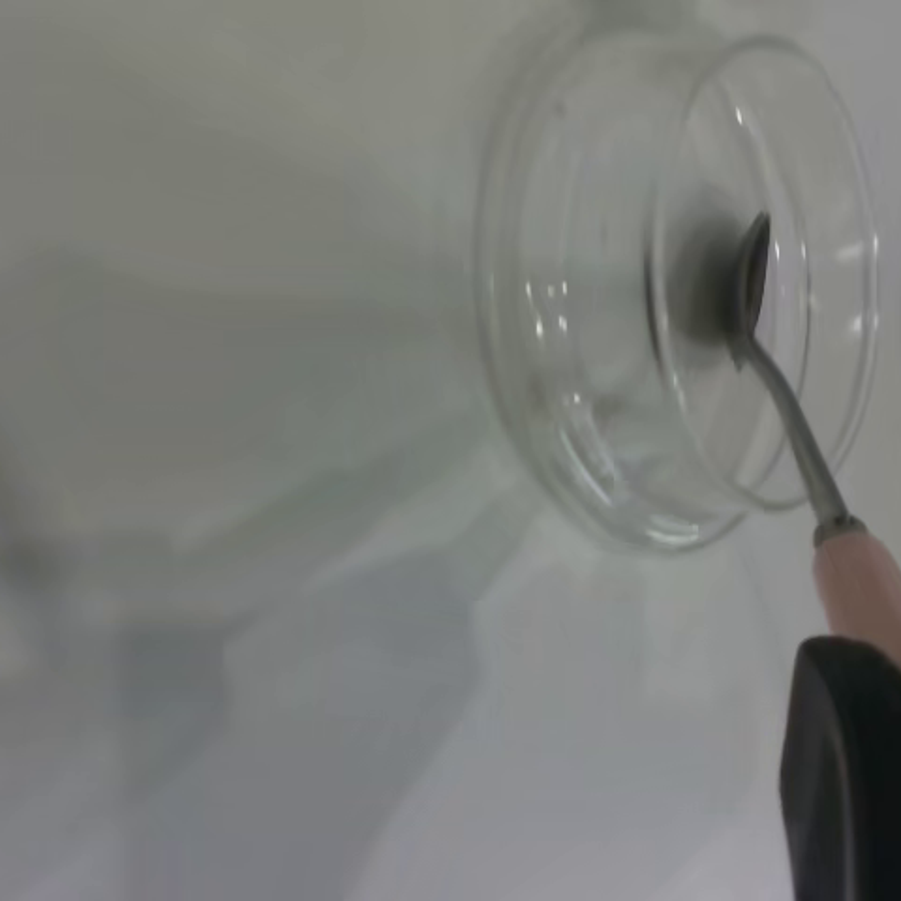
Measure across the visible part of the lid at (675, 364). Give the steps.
Real size ≈ 9.5 cm
Edges: (675, 42), (675, 550)
Size in pixels = 550 - 42 = 508 px
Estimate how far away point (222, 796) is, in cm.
14.3
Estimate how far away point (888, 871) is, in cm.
8.0
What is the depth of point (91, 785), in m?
0.13
